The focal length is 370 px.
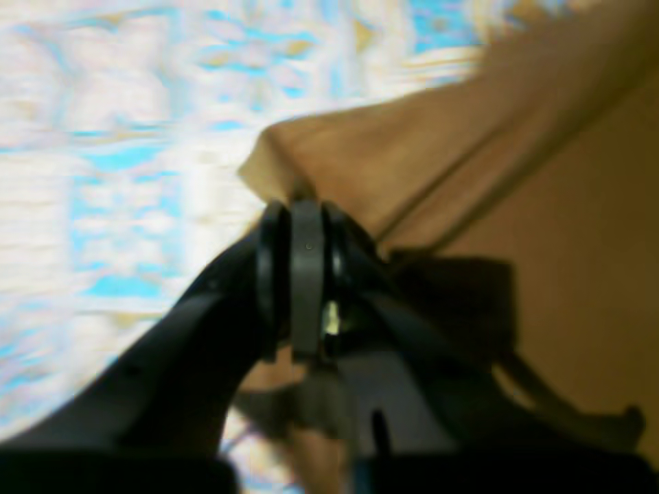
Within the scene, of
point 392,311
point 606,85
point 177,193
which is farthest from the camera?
point 177,193

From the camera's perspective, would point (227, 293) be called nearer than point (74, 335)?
Yes

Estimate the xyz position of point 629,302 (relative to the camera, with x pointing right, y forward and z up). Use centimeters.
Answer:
(10.9, 14.4, -2.1)

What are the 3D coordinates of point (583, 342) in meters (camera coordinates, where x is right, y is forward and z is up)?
(0.095, 0.146, -0.036)

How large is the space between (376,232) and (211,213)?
9.1 centimetres

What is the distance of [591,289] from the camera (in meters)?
0.145

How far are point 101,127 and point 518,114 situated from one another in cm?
21.9

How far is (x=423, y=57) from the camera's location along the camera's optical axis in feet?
0.564

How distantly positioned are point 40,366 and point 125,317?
0.075 m

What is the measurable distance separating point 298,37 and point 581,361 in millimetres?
189

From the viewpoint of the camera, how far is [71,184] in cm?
21.8

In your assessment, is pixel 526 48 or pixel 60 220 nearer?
pixel 526 48

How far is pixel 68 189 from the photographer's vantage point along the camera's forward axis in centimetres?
21.8

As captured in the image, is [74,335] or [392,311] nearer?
[392,311]

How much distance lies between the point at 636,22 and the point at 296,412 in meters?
0.203

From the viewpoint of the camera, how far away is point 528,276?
15.0 cm

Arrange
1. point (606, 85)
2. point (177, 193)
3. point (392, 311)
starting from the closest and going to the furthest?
point (392, 311) < point (606, 85) < point (177, 193)

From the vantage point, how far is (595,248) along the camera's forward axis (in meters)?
0.145

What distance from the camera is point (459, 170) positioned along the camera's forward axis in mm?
150

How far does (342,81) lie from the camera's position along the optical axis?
0.180m

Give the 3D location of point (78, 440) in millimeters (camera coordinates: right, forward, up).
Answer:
(-34, 48, -26)

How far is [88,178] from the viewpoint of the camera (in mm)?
215

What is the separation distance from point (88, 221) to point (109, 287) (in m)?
0.043
